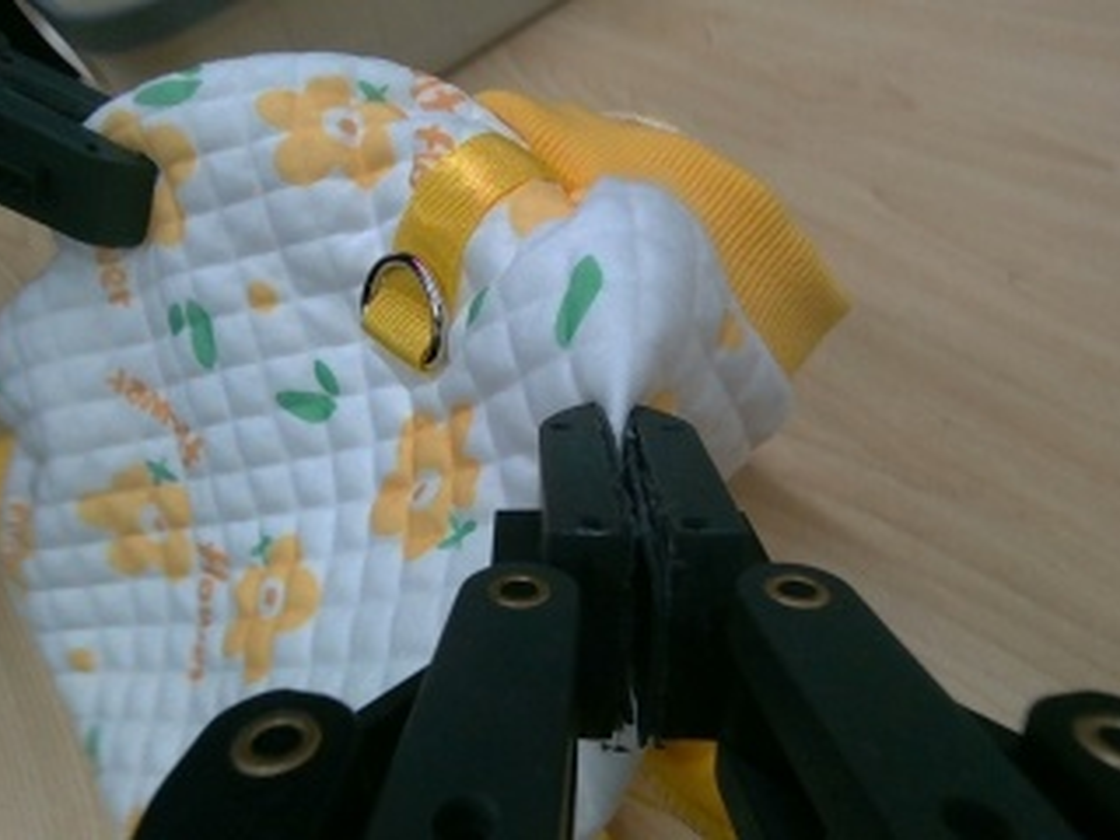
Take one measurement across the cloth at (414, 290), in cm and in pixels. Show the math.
Real span ~ 18.9 cm
Edge pixels: (3, 552), (664, 131)
Apparent span = sqrt((664 - 3)**2 + (552 - 131)**2) = 784 px
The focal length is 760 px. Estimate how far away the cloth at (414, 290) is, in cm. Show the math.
Distance from the camera = focal length * real span / apparent span = 760 * 18.9 / 784 = 18.3 cm
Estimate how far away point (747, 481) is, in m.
0.208
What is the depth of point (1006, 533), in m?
0.186
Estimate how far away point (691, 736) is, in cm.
7.8
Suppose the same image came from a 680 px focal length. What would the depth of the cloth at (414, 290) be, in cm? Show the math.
Distance from the camera = focal length * real span / apparent span = 680 * 18.9 / 784 = 16.4 cm
